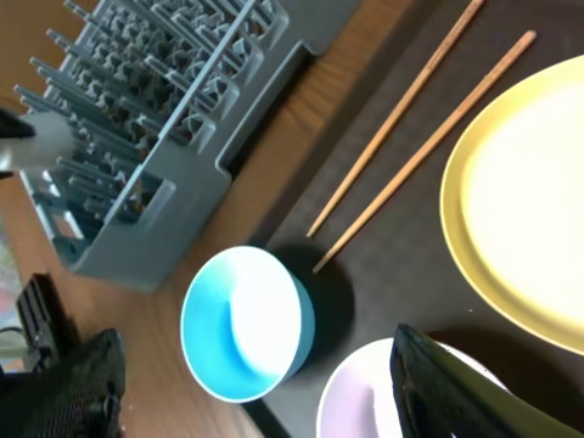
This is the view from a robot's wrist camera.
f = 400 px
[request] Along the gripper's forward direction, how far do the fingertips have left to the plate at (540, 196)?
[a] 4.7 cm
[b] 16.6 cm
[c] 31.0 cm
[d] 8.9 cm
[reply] [b]
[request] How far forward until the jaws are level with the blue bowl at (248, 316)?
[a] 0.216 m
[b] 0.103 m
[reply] [a]
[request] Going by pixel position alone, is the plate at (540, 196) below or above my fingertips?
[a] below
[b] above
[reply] [b]
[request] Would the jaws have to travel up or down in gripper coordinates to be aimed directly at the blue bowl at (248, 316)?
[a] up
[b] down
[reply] [b]
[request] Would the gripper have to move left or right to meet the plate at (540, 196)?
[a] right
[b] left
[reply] [a]
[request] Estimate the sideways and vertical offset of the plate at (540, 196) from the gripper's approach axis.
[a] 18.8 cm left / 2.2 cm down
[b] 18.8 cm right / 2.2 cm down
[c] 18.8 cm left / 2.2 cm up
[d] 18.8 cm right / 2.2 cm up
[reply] [b]
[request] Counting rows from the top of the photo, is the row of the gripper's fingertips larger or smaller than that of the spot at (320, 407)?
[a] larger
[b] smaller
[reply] [b]
